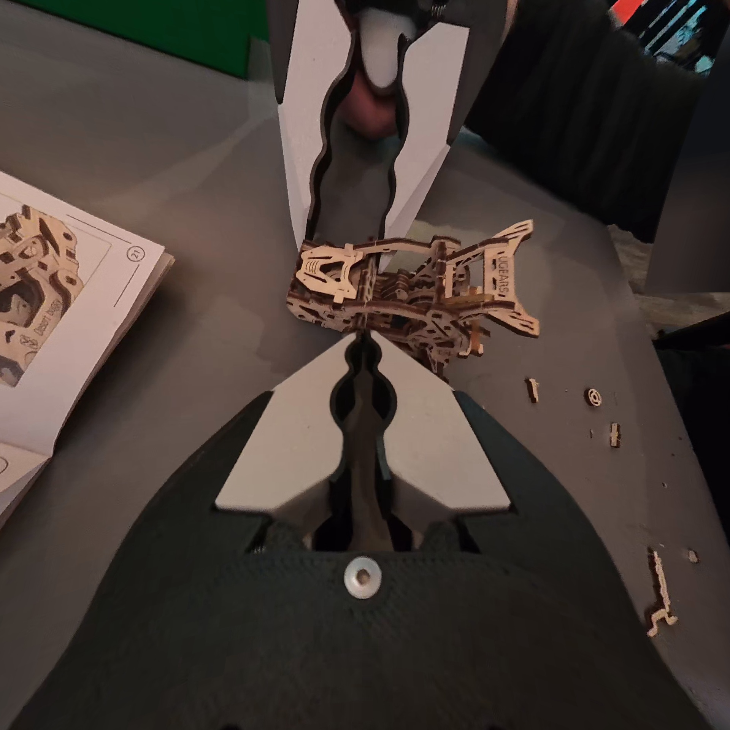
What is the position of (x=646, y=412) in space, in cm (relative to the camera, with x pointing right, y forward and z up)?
(23.0, 25.1, -3.9)

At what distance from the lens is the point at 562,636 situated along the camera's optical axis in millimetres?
43

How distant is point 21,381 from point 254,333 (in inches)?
3.19

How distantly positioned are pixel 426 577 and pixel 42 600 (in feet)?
0.432

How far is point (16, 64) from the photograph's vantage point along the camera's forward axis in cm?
14.8

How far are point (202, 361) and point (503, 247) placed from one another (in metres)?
0.144

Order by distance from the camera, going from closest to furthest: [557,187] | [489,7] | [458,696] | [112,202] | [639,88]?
[458,696] → [489,7] → [112,202] → [639,88] → [557,187]

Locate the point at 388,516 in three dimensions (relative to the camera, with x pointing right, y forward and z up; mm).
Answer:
(11, 139, -69)

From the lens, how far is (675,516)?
0.225 m

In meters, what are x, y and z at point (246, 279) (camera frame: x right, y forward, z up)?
(-0.062, 0.159, 0.044)

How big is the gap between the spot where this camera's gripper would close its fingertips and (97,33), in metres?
0.225

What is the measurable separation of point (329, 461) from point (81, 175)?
182mm

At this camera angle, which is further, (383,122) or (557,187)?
(557,187)

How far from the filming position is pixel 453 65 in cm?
13.0

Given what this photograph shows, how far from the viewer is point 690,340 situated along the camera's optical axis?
1.466 ft

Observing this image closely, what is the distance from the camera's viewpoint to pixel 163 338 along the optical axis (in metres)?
0.136

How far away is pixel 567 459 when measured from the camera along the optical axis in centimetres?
20.3

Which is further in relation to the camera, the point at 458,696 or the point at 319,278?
the point at 319,278

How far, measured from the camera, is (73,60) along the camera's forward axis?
0.160 meters

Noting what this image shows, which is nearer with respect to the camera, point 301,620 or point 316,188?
point 301,620

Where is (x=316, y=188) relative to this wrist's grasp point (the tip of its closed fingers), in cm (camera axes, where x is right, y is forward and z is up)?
(-2.4, 0.1, 7.3)

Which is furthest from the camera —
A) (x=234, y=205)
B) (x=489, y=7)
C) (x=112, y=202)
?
(x=234, y=205)

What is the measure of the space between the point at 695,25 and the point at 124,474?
4052 mm

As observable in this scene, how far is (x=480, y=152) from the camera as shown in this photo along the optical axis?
0.278 meters

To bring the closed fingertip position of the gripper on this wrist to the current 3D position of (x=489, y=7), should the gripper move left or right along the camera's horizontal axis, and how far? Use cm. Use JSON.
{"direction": "right", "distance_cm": 5.0}

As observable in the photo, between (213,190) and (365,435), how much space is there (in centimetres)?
15.6

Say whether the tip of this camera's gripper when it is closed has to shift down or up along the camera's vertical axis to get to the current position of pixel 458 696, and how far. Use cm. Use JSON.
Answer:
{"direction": "down", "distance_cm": 5.7}
